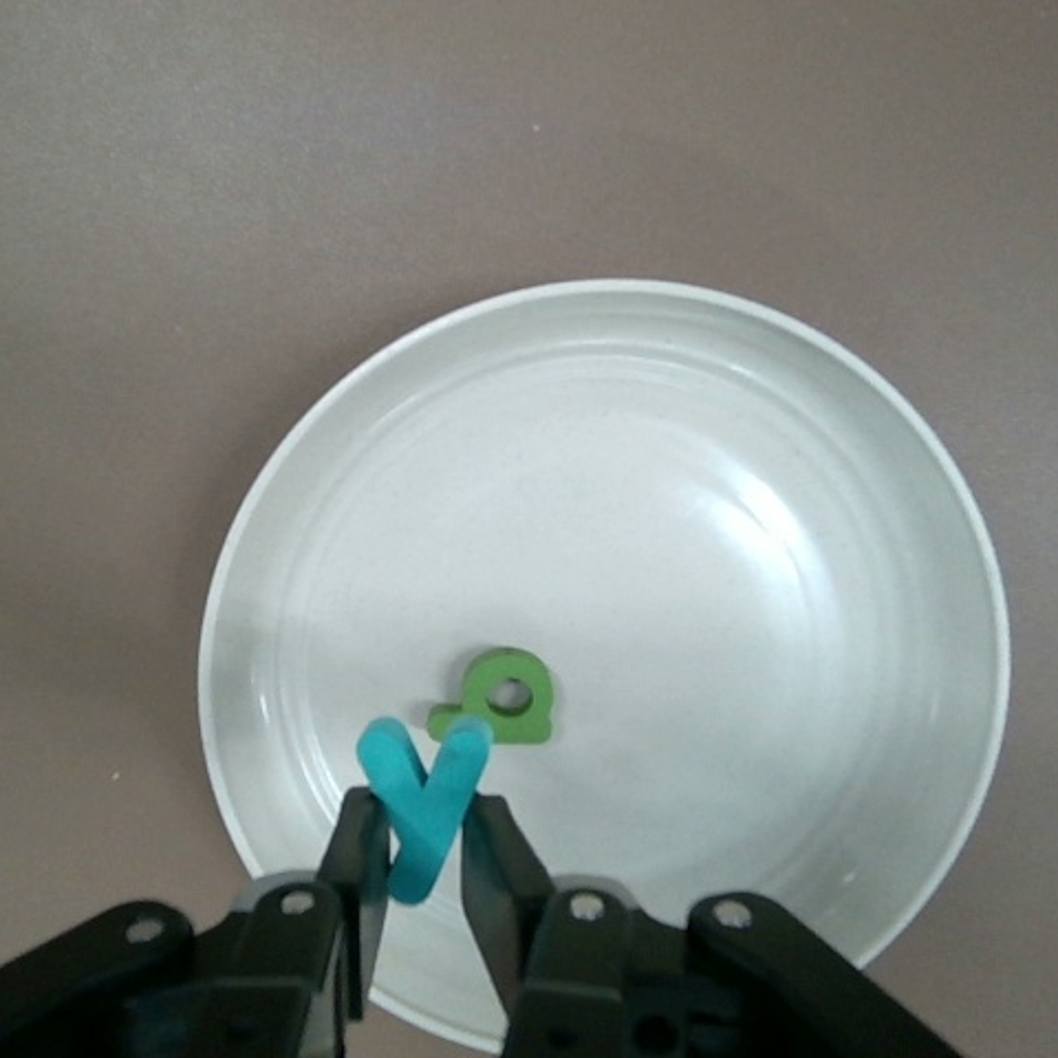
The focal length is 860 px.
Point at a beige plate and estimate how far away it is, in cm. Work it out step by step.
Position in the image: (735, 552)
Opposite edges: (226, 543), (1008, 660)
Size in pixels = sqrt((1008 - 226)**2 + (660 - 543)**2) = 791 px
Physical size ~ 19.2 cm
Distance = focal length * physical size / size in pixels = 860 * 19.2 / 791 = 20.9 cm
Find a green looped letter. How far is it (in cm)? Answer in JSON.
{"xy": [499, 699], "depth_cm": 22.9}
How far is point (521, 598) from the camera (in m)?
0.23
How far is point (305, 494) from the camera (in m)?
0.21
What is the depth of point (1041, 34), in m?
0.21
